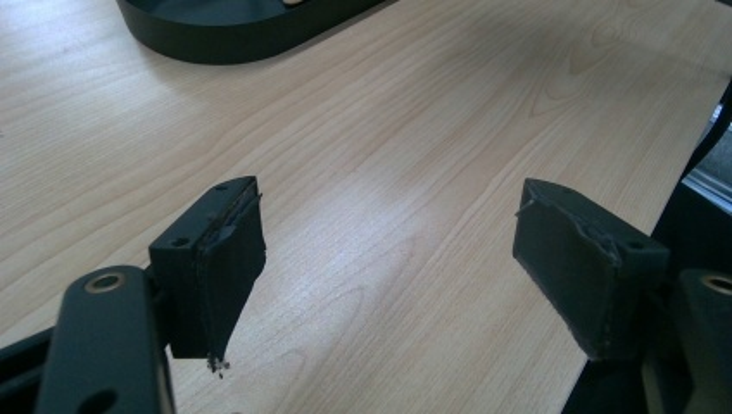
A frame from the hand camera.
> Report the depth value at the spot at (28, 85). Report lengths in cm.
Approximately 23.2 centimetres
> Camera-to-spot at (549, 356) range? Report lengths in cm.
Approximately 17.2 centimetres
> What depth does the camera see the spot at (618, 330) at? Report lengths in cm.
Approximately 7.3 centimetres
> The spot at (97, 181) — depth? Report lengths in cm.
Approximately 19.9 centimetres
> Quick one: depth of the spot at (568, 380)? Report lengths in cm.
Approximately 16.6 centimetres
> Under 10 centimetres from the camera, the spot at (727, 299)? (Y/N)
Y
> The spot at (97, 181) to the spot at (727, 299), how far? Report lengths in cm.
Approximately 24.7 centimetres
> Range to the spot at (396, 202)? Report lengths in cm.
Approximately 21.1 centimetres
